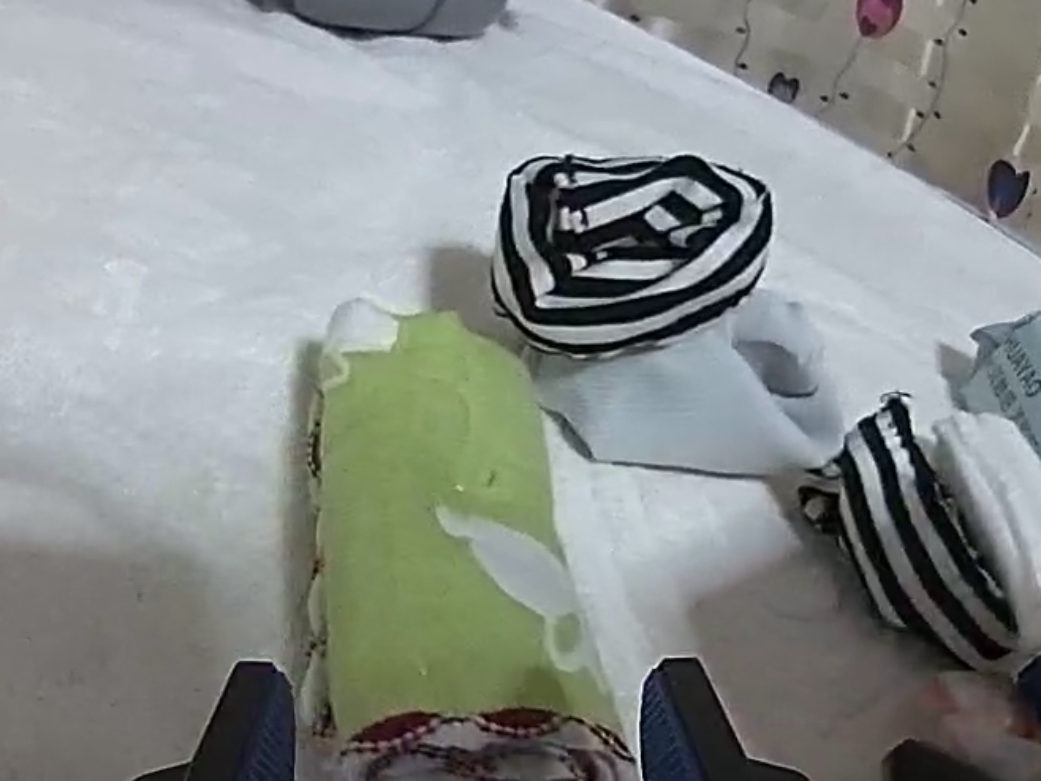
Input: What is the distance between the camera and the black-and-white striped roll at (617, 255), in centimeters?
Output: 21.7 centimeters
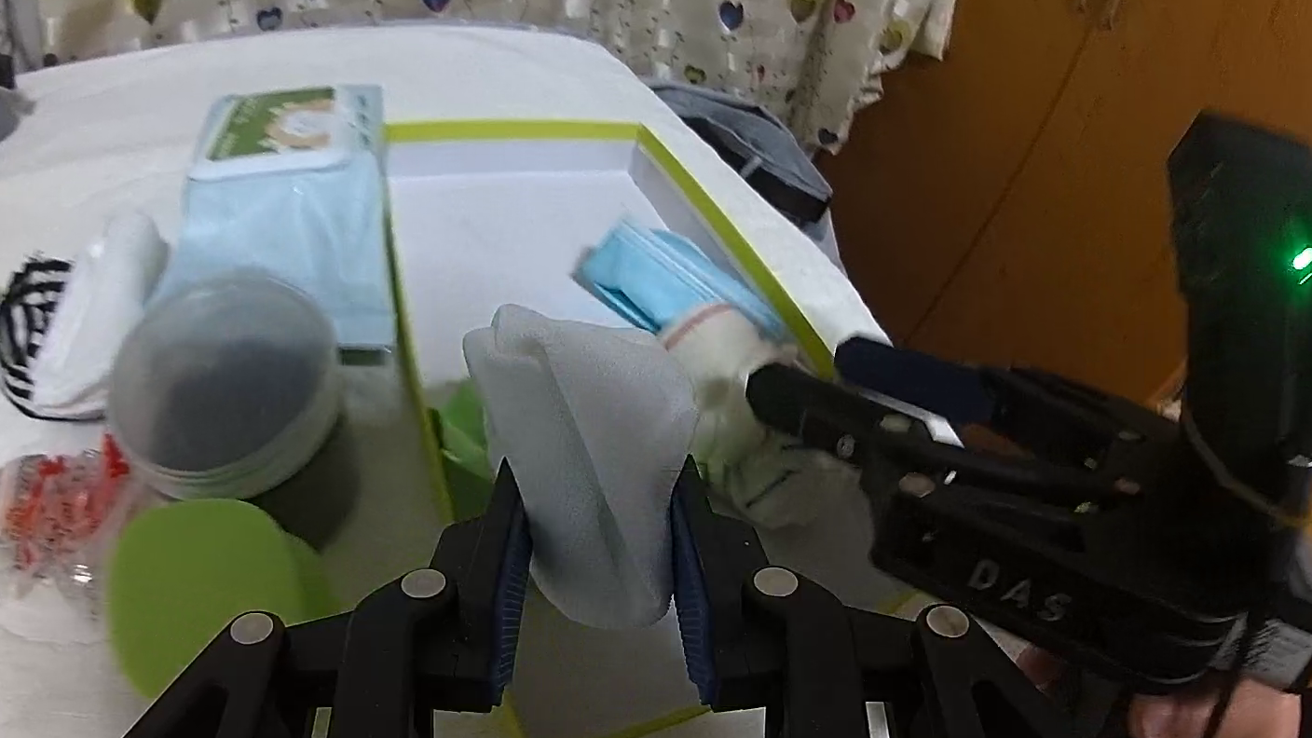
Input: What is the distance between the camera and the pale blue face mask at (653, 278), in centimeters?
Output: 23.1 centimeters
